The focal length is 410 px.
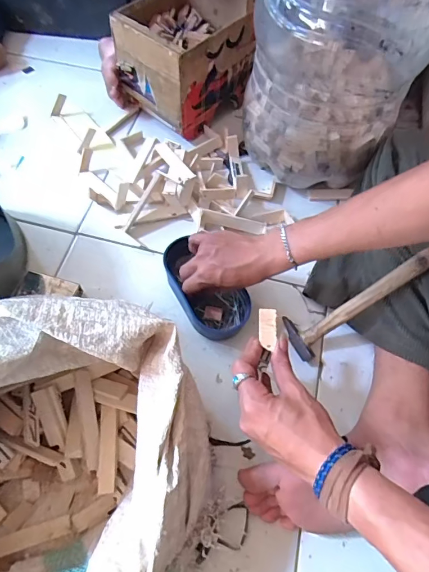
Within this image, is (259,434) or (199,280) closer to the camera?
(259,434)

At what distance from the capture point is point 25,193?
2.174 feet

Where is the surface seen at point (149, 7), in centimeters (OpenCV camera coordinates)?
(-10.7, -46.4, 65.3)

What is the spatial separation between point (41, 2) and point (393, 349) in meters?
0.900

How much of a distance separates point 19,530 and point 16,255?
34.7 centimetres

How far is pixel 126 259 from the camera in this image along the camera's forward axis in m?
0.616

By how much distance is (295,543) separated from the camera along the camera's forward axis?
0.464 metres

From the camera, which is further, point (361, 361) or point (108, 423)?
point (361, 361)

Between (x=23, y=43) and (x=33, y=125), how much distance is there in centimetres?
25.3

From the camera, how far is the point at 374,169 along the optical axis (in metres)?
0.580

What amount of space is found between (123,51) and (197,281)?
0.421 metres

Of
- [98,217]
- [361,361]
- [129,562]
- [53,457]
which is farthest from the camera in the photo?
[98,217]

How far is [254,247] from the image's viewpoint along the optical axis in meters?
0.498

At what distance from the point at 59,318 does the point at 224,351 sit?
25.1 cm

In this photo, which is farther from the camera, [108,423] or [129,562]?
[108,423]

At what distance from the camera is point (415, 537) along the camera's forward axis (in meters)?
0.293

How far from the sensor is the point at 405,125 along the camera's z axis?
0.791m

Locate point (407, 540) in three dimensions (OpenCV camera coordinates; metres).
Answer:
(0.136, 0.178, 0.295)

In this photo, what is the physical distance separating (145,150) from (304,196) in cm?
28.2

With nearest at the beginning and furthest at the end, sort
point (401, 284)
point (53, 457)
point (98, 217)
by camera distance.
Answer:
point (53, 457) < point (401, 284) < point (98, 217)

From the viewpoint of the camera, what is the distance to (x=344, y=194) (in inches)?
26.68

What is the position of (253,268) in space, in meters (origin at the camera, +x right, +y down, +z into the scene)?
(0.047, -0.022, 0.497)

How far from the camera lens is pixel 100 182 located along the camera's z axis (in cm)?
66.5
